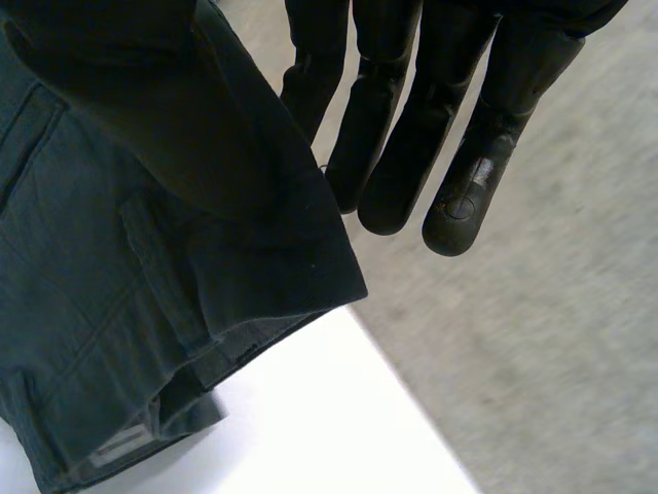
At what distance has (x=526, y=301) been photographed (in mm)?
642

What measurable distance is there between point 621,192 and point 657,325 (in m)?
0.19

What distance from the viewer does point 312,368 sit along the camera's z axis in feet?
1.93

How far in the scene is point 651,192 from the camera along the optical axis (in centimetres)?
56.5

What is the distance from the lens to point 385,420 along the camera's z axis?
0.63m

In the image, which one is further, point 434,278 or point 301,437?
point 434,278

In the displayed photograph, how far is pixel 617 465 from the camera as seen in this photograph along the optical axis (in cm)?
59.6

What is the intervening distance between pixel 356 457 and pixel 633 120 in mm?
608

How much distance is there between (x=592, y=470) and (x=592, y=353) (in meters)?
0.18

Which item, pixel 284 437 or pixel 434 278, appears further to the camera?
pixel 434 278

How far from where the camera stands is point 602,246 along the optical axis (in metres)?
0.59

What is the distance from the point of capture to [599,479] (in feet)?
1.99

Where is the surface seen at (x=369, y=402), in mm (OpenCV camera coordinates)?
(69, 249, 631)

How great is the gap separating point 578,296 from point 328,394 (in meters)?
0.40

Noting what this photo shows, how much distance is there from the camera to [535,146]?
629 mm

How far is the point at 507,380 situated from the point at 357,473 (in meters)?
0.30

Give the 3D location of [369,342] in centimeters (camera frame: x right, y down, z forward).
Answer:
(8.2, 18.2, 74.8)

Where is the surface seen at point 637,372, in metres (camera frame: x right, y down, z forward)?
(0.452, 0.186, 0.580)

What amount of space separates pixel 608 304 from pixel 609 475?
0.26 meters

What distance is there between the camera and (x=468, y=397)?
0.69m
